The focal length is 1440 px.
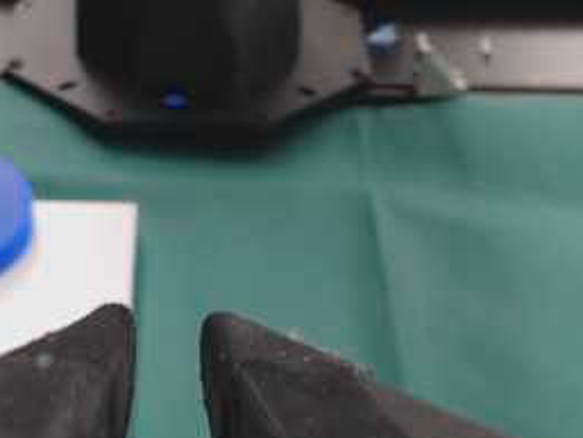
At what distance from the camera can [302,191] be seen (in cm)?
72.1

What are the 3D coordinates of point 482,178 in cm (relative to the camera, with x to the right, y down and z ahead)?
(9.6, -2.0, 74.9)

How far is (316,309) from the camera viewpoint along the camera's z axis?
631 mm

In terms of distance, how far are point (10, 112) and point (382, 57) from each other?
0.224 metres

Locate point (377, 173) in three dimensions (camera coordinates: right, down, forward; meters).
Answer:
(0.043, -0.023, 0.742)

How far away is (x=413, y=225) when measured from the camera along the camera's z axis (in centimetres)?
70.0

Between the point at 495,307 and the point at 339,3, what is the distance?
1.179 ft

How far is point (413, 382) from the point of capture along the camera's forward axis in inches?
23.33

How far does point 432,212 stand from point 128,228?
149 mm

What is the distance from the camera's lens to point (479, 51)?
0.894 meters

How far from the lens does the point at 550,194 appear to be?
0.741 m

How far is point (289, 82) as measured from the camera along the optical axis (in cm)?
79.5

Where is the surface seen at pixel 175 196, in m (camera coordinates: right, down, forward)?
(-0.057, -0.011, 0.707)

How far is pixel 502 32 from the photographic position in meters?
0.921

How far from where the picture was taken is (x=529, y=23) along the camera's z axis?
3.066ft

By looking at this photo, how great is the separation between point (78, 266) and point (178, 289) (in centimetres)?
4.8

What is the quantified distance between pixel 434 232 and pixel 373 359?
0.111 m
